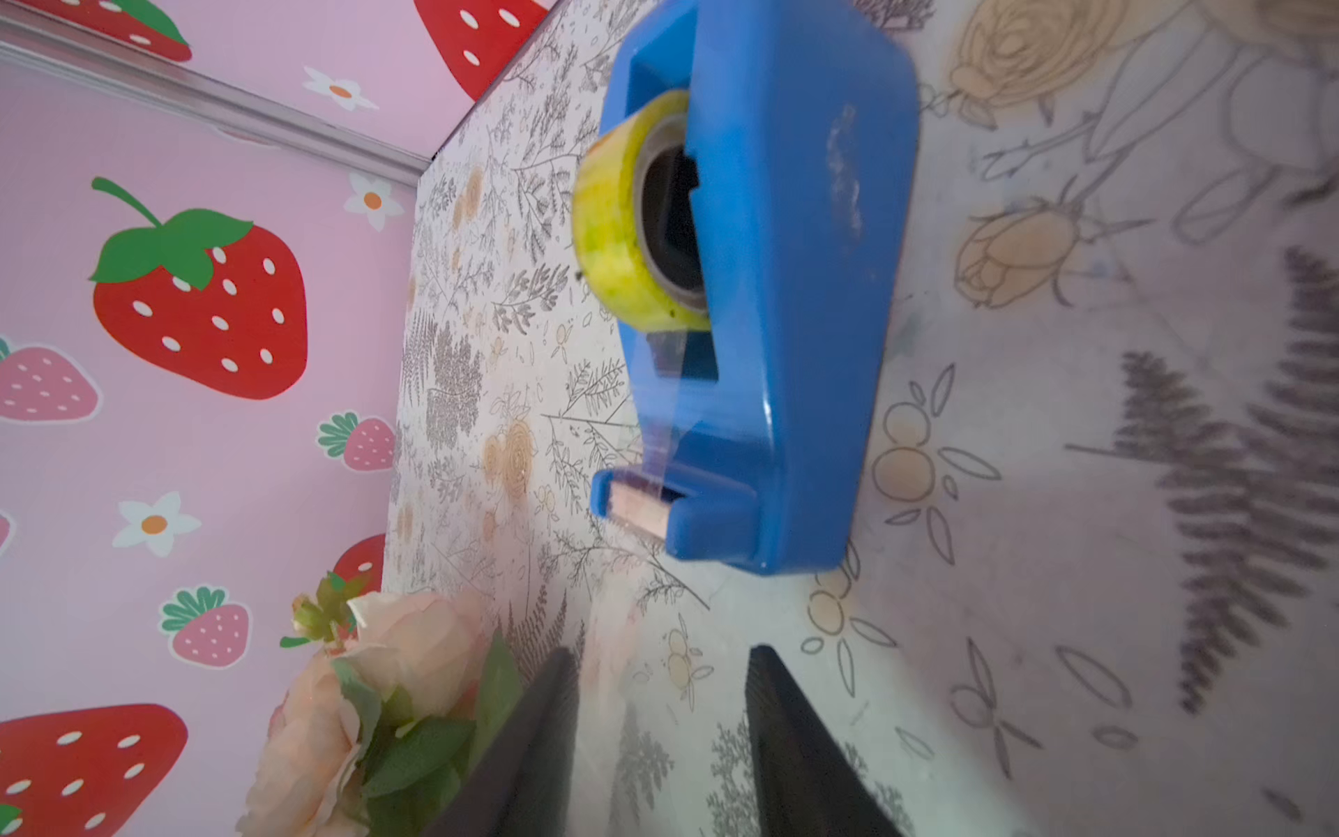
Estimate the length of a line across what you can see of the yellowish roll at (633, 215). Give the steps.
Physical size: about 2.3 cm
Edge pixels: (573, 220), (690, 211)
Size in the image = sqrt((690 - 573)^2 + (220 - 211)^2) = 117 px
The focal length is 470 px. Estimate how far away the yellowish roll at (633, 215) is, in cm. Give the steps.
Depth = focal length * physical size / size in the image = 470 * 2.3 / 117 = 9.2 cm
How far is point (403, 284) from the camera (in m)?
0.61
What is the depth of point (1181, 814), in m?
0.07
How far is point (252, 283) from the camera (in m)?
0.52
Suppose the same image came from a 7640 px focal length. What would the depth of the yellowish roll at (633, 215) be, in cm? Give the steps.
Depth = focal length * physical size / size in the image = 7640 * 2.3 / 117 = 150.2 cm
